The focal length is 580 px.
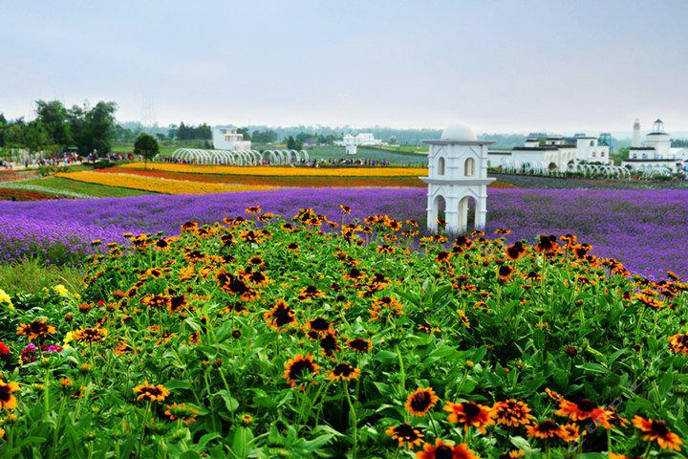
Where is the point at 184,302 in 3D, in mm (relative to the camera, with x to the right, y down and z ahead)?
(-955, 439, 3475)

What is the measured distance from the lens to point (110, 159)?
5688cm

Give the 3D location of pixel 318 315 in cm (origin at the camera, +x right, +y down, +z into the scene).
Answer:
(-18, 60, 405)

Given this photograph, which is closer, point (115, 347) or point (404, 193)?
point (115, 347)

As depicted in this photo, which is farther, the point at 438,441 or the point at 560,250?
the point at 560,250

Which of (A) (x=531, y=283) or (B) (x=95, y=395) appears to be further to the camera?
(A) (x=531, y=283)

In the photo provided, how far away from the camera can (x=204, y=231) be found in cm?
637

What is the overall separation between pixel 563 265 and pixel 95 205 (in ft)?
51.8

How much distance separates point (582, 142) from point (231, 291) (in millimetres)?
79770

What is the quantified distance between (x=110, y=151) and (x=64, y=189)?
43886 millimetres

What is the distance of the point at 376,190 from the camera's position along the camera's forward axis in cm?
2169

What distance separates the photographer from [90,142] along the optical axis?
6581 cm

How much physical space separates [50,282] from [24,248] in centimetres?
277

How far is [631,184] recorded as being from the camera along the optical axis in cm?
3438

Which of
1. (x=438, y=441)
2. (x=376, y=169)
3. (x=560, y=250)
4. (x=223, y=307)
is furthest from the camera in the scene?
(x=376, y=169)

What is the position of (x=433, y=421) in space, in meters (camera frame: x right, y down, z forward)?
(0.41, 0.88, 2.65)

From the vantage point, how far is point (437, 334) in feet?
13.4

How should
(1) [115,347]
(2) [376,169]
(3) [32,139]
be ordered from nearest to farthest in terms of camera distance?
(1) [115,347]
(2) [376,169]
(3) [32,139]

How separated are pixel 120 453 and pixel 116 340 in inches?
63.2

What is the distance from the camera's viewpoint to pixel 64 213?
53.9 ft

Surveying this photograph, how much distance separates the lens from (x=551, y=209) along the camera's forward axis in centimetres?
1672

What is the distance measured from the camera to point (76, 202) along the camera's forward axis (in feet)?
61.8

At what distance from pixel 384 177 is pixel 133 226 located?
796 inches
